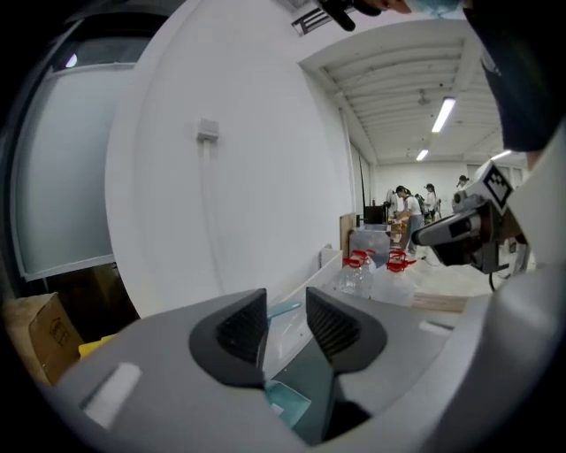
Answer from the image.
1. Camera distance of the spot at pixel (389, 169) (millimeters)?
4210 millimeters.
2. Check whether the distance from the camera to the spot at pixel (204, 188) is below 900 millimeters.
Yes.
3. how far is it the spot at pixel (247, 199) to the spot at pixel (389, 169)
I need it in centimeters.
592.3 centimeters.
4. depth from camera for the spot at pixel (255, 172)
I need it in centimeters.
62.3 centimeters.
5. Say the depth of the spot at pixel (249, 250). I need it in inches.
24.0 inches.
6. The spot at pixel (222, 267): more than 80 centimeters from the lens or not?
No.
